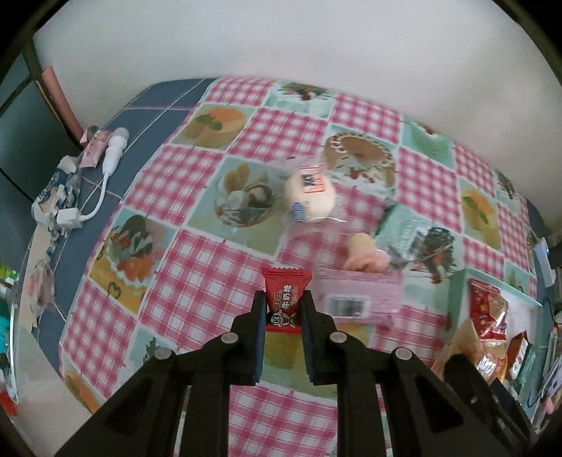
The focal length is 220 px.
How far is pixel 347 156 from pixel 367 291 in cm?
20.0

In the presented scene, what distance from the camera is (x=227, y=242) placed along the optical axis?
0.770ft

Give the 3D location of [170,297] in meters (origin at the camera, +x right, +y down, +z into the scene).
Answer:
(-0.120, 0.061, 0.210)

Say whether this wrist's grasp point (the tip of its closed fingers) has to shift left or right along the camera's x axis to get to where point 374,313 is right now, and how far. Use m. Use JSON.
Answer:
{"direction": "right", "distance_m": 0.085}

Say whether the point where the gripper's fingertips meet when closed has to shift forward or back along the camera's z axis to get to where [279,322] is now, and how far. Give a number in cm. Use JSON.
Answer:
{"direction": "back", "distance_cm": 1.9}

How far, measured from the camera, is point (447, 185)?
268 millimetres

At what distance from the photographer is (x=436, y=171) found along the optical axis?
27.7 centimetres

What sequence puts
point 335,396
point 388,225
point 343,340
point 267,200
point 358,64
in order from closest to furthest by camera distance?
point 343,340, point 335,396, point 388,225, point 267,200, point 358,64

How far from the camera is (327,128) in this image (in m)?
0.305

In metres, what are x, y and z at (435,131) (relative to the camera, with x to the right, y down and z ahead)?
(0.301, -0.212, 0.296)

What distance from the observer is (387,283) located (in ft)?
0.599

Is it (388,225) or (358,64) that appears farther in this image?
(358,64)

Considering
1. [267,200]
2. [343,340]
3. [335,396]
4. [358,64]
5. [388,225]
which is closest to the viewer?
[343,340]

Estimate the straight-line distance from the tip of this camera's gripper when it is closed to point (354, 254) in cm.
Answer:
9.4

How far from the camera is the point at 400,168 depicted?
0.911ft

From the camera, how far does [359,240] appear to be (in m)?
0.208

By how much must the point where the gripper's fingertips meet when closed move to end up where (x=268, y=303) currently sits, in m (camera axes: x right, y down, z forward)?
(-0.006, -0.001, -0.016)

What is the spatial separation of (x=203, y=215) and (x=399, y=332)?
26.3 centimetres

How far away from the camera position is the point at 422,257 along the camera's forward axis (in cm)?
22.5

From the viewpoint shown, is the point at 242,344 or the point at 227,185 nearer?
the point at 242,344

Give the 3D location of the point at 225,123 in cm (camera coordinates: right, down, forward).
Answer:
(-9.2, -19.8, 31.8)

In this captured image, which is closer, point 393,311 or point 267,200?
point 393,311

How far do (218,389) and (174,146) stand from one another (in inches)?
14.07

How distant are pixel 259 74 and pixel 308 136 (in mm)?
245

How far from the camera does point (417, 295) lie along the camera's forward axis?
0.207m

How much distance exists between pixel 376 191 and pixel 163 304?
29.3 centimetres

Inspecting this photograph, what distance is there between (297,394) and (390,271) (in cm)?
15.4
